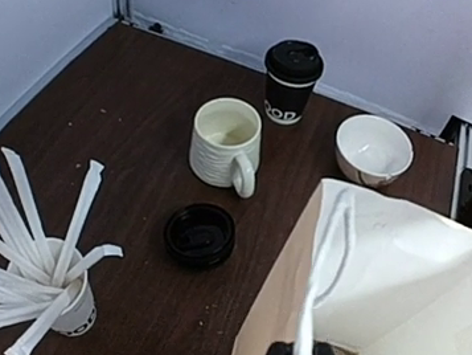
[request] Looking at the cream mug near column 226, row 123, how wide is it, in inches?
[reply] The true width of the cream mug near column 226, row 123 is 3.5 inches.
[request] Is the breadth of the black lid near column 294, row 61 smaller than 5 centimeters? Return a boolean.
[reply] false
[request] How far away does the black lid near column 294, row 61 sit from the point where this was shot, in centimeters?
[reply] The range from the camera to the black lid near column 294, row 61 is 64.8 centimeters.
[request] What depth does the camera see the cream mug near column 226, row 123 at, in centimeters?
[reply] The cream mug near column 226, row 123 has a depth from the camera of 62.6 centimeters.
